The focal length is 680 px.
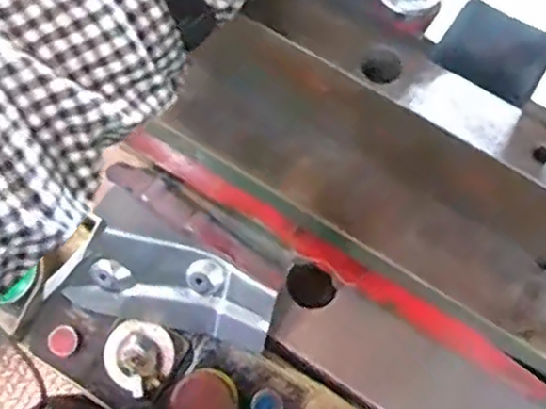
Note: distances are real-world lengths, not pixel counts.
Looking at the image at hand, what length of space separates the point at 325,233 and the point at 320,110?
0.11 meters

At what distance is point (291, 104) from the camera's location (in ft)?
1.84

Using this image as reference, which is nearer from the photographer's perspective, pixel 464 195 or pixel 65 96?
pixel 65 96

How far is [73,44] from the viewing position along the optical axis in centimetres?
33.9

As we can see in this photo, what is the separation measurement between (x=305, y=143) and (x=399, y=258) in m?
0.12

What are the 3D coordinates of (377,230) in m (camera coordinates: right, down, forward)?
(0.083, 0.021, 0.541)

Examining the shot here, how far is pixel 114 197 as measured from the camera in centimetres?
61.8

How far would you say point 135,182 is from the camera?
2.161ft

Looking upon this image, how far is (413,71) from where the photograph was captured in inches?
18.30

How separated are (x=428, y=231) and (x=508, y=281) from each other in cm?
7.1

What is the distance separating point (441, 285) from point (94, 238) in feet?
0.99

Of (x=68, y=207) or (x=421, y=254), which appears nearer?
(x=68, y=207)

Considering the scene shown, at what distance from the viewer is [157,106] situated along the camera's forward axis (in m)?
0.37

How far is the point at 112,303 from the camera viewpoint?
0.67 m

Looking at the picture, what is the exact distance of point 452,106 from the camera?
461mm

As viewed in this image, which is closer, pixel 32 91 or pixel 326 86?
pixel 32 91

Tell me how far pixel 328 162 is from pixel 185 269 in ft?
0.56

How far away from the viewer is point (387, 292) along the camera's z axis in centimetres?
58.9

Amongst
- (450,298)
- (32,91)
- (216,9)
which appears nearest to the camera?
(32,91)

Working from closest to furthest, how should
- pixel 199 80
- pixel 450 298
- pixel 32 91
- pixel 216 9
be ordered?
pixel 32 91
pixel 216 9
pixel 450 298
pixel 199 80

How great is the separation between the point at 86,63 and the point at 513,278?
1.163 feet

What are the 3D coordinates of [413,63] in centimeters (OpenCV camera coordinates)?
(9.6, -9.6, 46.6)

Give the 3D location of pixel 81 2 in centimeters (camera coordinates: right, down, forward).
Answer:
(-9.4, -9.9, 33.4)
